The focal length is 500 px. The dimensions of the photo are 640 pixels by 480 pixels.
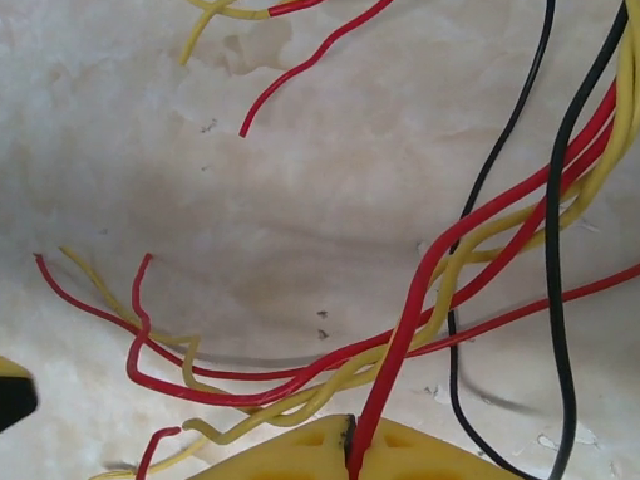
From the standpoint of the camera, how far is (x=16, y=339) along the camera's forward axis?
0.297 metres

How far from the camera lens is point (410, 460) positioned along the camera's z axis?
0.071m

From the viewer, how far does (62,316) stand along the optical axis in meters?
0.281

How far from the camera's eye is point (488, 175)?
18.0cm

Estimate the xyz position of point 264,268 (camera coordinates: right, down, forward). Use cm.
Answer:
(-2.5, 1.3, 22.2)

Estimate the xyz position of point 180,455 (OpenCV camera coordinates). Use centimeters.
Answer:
(-6.5, 10.1, 23.1)

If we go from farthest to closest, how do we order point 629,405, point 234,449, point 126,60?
point 126,60, point 234,449, point 629,405

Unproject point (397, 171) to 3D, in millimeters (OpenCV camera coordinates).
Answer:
(31, -27, 198)

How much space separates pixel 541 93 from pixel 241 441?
0.614ft

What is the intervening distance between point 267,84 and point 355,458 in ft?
0.636

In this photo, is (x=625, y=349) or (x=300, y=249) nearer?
(x=625, y=349)

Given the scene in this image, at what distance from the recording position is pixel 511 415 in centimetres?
16.7

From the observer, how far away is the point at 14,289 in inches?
11.97

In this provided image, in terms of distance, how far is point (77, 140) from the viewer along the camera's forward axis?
0.292 m

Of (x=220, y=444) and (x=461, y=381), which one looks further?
(x=220, y=444)

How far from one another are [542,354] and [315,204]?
108mm

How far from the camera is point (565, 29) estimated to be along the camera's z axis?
0.570 feet

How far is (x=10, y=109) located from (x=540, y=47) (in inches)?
12.36

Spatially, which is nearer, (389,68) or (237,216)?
(389,68)

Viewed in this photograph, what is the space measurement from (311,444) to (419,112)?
150 millimetres

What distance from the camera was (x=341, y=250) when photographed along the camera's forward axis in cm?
20.5

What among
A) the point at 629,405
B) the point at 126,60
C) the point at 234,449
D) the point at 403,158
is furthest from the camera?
the point at 126,60

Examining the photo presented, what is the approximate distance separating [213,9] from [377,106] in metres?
0.107
